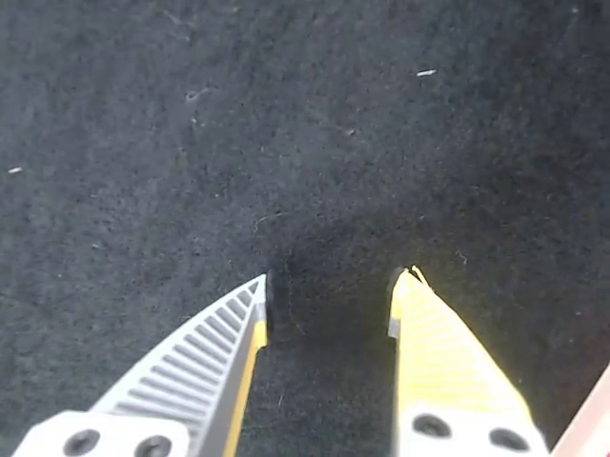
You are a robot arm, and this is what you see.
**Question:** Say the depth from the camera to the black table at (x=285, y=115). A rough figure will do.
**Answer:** Depth: 12 centimeters.

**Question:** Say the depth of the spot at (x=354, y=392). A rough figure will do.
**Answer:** Depth: 14 centimeters.

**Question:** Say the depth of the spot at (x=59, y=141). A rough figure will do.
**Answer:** Depth: 12 centimeters.

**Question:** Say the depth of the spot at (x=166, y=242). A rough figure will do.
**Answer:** Depth: 13 centimeters.

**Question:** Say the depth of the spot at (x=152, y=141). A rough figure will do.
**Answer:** Depth: 12 centimeters.

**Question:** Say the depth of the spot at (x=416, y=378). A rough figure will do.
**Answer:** Depth: 9 centimeters.

